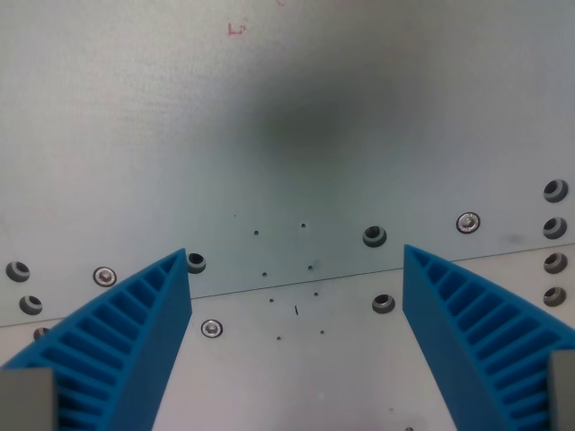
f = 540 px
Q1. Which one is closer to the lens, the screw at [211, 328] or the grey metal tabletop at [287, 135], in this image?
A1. The grey metal tabletop.

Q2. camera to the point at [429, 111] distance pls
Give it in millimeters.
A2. Approx. 384 mm.

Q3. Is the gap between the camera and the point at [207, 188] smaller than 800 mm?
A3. Yep.

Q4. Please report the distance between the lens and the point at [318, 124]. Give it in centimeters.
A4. Approx. 38.7 cm.

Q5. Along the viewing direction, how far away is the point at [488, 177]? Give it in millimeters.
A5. Approx. 405 mm.

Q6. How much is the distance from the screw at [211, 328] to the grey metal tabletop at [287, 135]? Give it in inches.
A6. Approx. 7.0 in.

